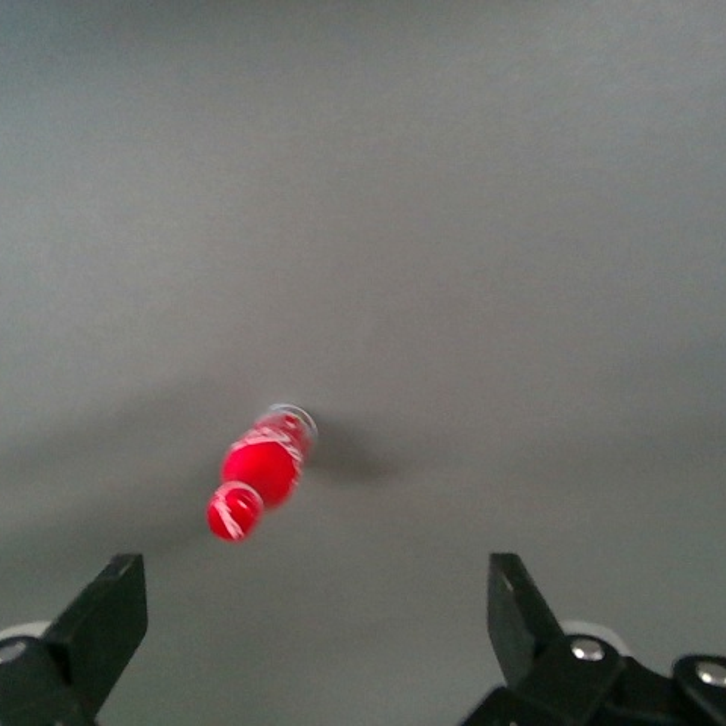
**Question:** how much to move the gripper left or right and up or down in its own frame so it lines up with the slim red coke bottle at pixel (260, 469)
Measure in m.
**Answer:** Go 0.046 m to the left and 0.041 m down.

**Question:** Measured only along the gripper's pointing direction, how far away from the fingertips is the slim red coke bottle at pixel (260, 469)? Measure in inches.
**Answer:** 8.3 in in the pointing direction.

